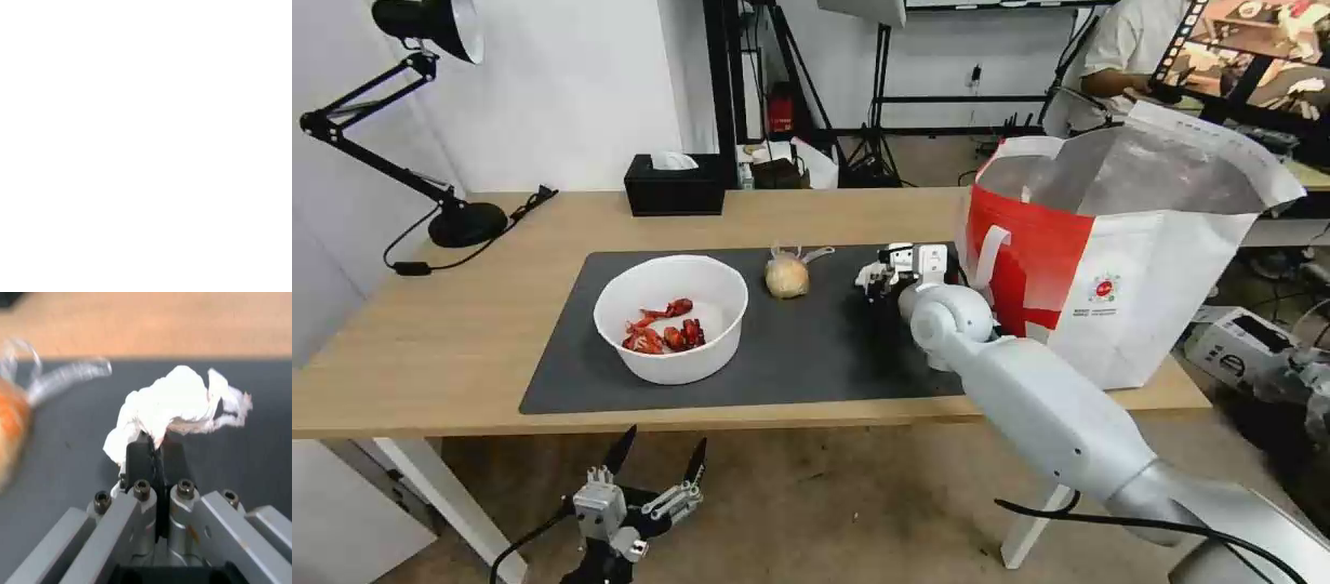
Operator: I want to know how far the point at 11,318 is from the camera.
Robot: 28.7 cm
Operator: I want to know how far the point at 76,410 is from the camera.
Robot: 18.6 cm
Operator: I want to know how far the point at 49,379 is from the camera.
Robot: 20.9 cm
